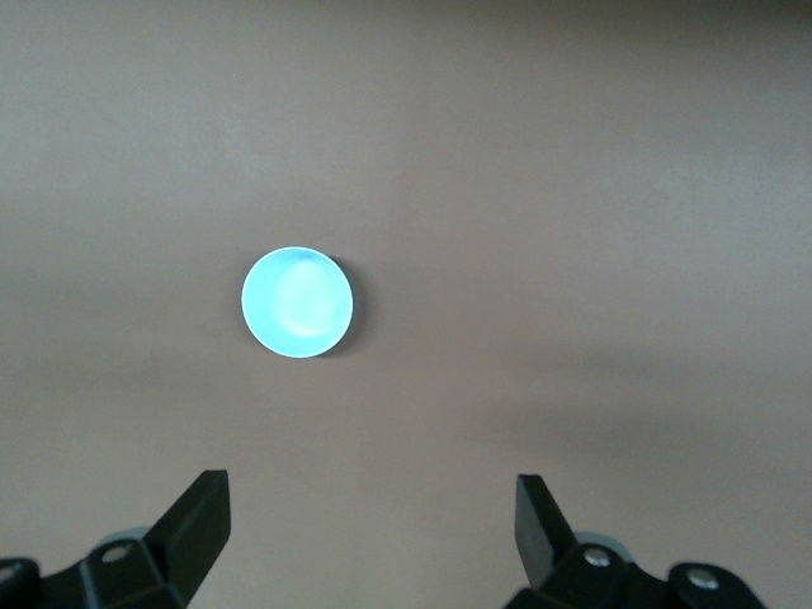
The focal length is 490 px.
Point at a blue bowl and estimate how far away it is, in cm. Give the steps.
Location: (297, 294)
Endpoints: (297, 246), (297, 357)
Span in the image = 357 - 246 = 111 px
Actual span: about 12.2 cm
Depth = focal length * actual span / span in the image = 490 * 12.2 / 111 = 53.9 cm
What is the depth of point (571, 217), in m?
0.538
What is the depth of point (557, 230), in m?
0.541
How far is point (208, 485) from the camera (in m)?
0.136
